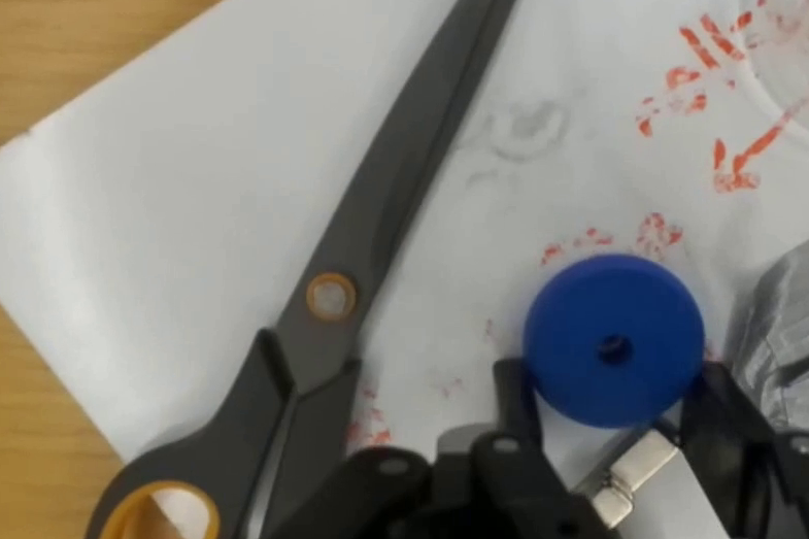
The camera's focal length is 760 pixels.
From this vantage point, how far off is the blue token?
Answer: 15.3 centimetres.
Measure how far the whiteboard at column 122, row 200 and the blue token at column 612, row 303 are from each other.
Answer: 10.5 centimetres.
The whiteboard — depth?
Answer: 16.0 centimetres.
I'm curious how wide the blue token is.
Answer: 3.7 centimetres.
